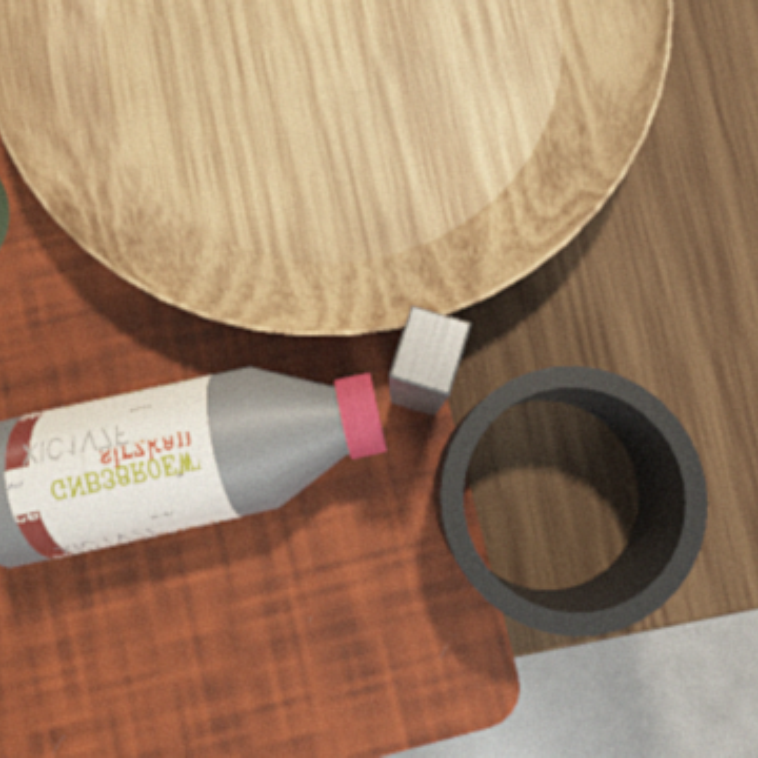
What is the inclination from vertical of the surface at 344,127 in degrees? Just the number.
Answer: 90
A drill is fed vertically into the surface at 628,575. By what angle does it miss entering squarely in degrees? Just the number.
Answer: 90
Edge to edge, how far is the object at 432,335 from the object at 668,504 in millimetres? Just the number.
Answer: 9
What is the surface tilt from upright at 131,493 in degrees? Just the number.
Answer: 65
